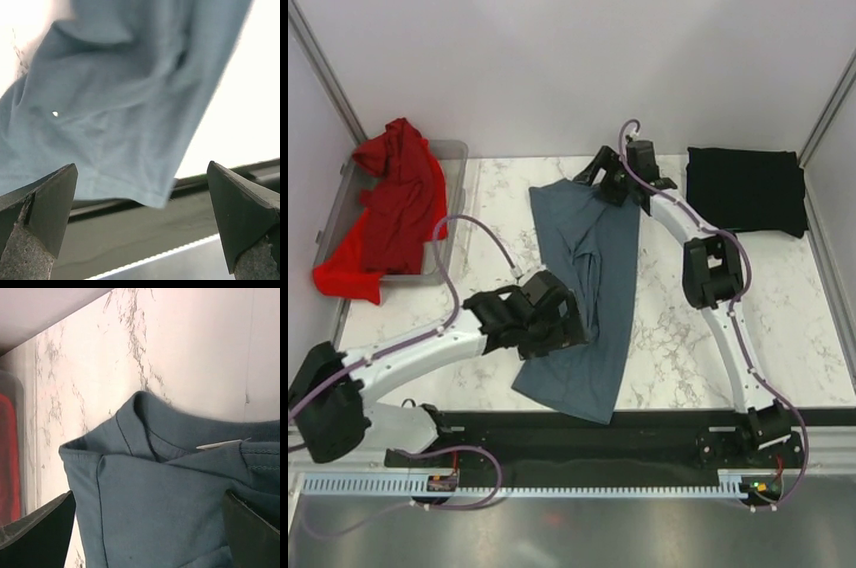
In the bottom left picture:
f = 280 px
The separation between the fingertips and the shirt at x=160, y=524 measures 50 mm.
